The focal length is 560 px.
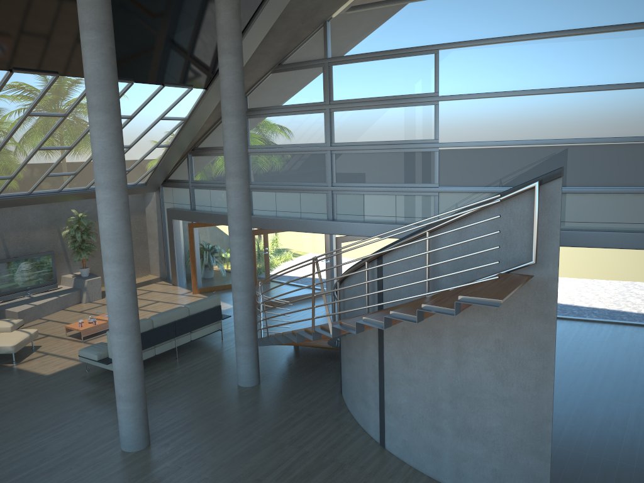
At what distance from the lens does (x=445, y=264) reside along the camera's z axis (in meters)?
6.01

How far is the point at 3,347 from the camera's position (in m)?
10.5

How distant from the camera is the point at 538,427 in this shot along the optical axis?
5.62 metres

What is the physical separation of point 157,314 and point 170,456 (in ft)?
11.8

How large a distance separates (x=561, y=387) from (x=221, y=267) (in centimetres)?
961

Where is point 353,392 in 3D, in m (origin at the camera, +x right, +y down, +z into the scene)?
(0.46, 2.18, 8.03)

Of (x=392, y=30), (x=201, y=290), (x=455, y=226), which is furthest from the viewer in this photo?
(x=201, y=290)

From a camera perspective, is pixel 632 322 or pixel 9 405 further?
pixel 632 322

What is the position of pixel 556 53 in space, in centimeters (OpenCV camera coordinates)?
(414, -332, 986)

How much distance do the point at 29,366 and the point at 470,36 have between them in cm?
1034

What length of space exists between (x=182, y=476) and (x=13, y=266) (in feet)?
31.4

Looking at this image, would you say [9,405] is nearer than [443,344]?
No

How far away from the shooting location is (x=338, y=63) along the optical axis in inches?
467

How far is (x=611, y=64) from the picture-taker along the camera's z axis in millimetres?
9550

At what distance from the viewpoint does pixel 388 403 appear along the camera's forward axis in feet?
23.2

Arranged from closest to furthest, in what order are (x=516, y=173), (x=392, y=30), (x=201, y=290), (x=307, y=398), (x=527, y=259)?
(x=527, y=259)
(x=307, y=398)
(x=516, y=173)
(x=392, y=30)
(x=201, y=290)

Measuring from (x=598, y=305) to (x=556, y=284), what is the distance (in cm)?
882

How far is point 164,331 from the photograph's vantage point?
10.3 metres

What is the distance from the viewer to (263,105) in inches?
521

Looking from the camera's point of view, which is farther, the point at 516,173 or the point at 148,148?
the point at 148,148

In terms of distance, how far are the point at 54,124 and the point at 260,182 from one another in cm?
472

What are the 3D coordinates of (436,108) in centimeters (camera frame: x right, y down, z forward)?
(224, -261, 1093)

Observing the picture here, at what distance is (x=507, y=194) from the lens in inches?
209
